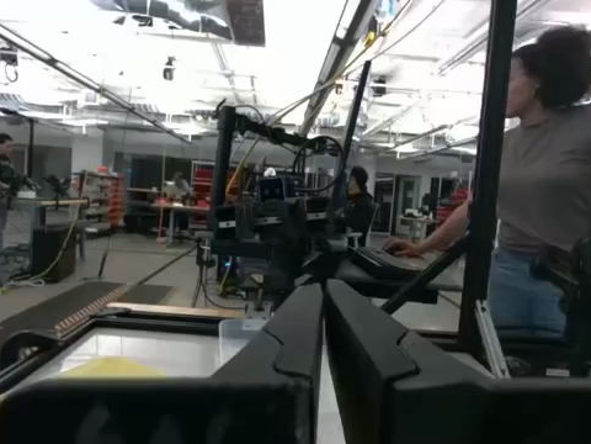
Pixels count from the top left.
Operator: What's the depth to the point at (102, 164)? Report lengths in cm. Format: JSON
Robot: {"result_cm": 429.2}
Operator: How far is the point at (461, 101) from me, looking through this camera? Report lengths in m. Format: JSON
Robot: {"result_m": 3.944}
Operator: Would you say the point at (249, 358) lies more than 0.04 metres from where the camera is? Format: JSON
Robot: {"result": true}
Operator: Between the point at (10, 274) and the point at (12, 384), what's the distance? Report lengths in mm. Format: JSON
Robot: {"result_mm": 3045}
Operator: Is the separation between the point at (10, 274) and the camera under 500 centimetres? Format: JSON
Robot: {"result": true}
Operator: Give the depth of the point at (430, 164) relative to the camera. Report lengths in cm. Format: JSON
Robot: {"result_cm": 404.2}
